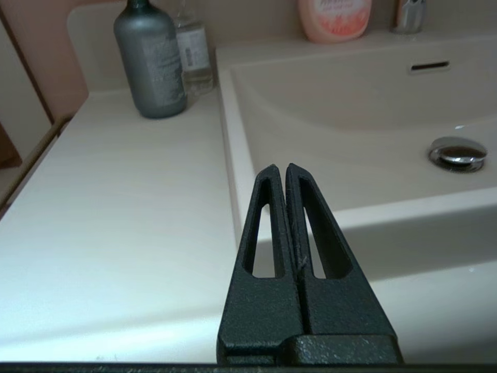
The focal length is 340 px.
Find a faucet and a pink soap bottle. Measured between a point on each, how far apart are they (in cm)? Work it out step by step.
Faucet: at (405, 27), depth: about 51.7 cm
Pink soap bottle: at (336, 18), depth: about 48.7 cm
Difference in the image plane: about 11.5 cm
Depth difference = 51.7 - 48.7 = 3.0 cm
Total distance = sqrt(difference in the image plane^2 + depth difference^2) = sqrt(11.5^2 + 3.0^2) = 11.9 cm
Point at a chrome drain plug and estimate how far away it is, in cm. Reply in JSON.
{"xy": [457, 154], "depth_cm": 43.8}
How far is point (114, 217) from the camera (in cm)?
31.5
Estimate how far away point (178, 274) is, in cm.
25.6
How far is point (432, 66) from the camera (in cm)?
48.7
